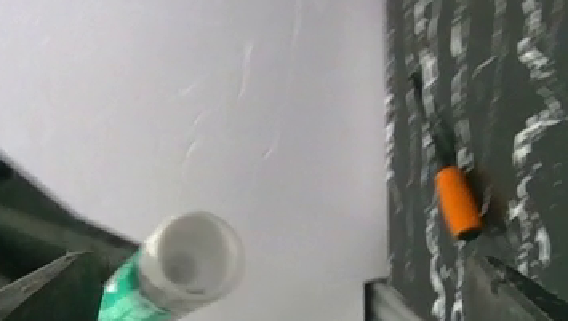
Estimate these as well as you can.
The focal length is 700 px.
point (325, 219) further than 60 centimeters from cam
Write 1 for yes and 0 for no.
1
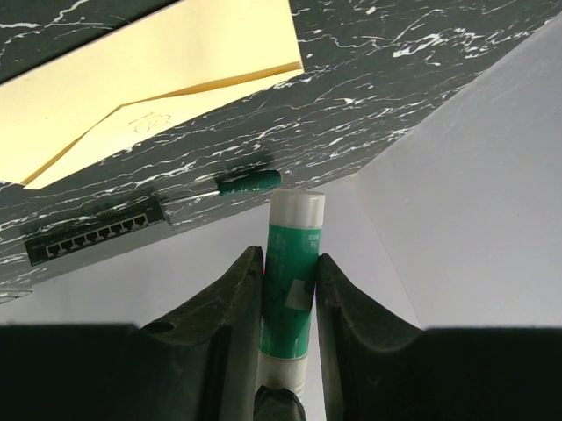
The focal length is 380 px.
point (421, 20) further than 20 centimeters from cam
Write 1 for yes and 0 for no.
1
